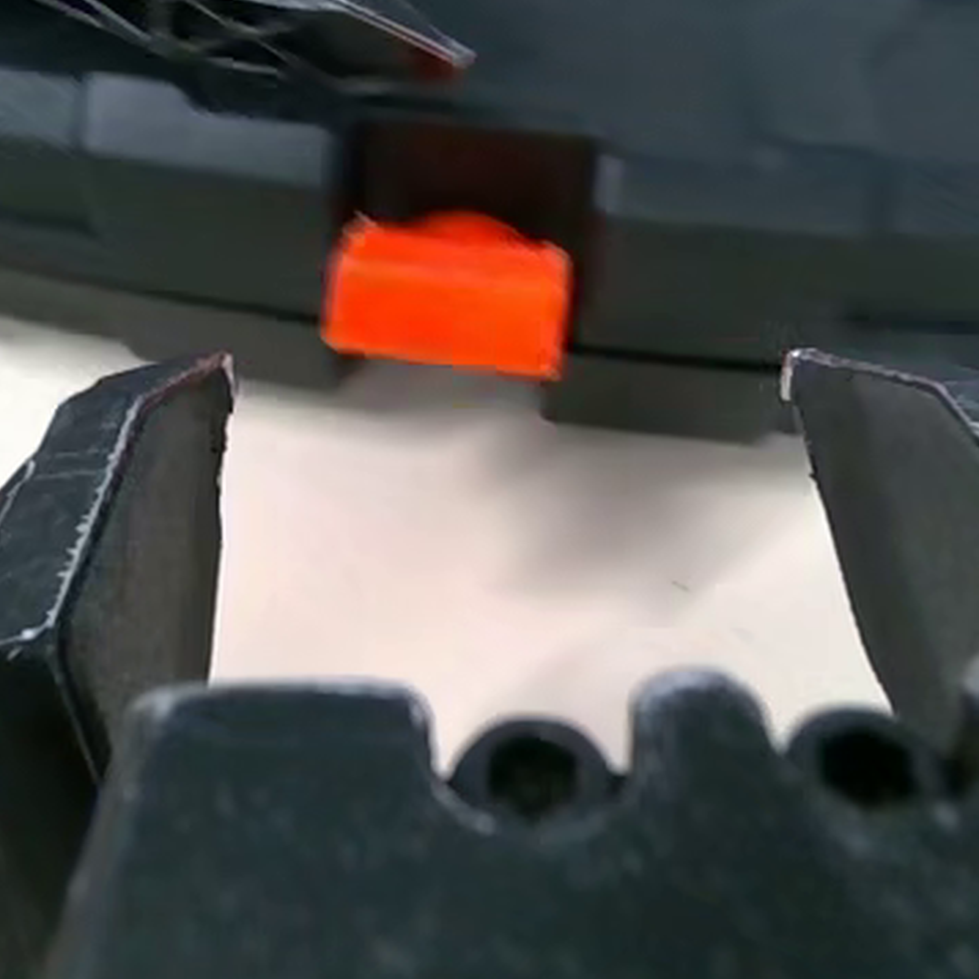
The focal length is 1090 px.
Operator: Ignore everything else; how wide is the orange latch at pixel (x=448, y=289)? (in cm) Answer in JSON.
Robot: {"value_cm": 3.3}
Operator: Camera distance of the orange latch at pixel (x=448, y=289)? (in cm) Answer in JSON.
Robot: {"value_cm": 14.8}
